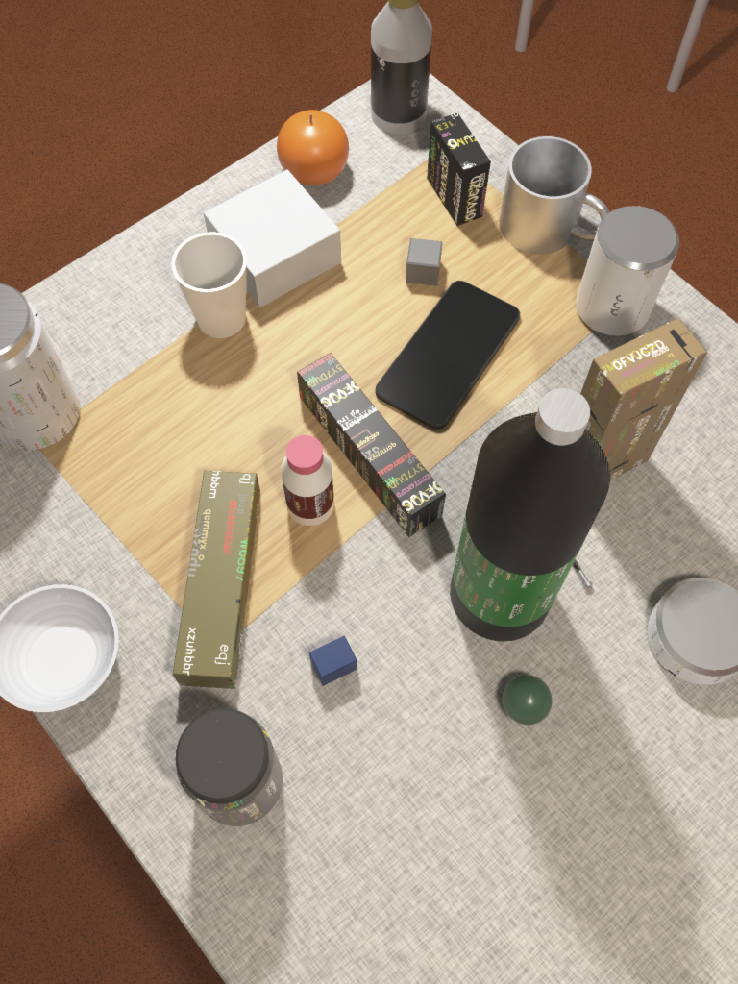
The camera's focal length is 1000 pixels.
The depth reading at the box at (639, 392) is 76.0 cm.
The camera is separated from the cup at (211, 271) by 96.5 cm.
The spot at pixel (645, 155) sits 229.5 cm from the camera.
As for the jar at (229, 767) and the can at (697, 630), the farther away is the can.
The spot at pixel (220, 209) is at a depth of 98.6 cm.
